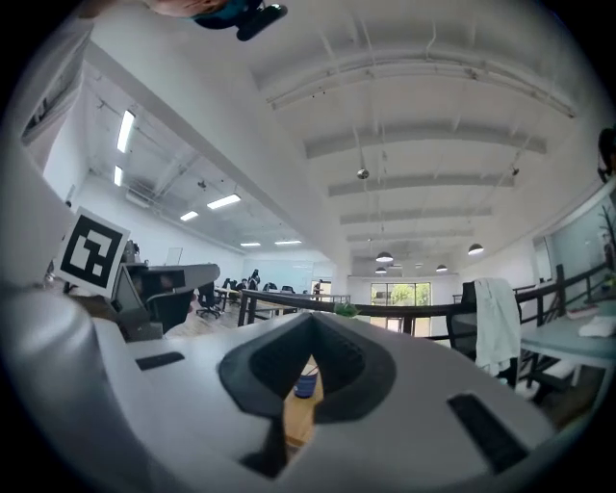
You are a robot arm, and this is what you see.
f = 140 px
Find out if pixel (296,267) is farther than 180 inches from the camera yes
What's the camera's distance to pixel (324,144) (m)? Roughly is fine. 2.41 meters
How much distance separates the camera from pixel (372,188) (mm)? 3335 millimeters
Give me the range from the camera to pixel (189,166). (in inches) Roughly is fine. 107 inches
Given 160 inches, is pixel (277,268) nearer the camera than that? no
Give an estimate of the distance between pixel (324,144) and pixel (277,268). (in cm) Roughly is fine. 519 centimeters
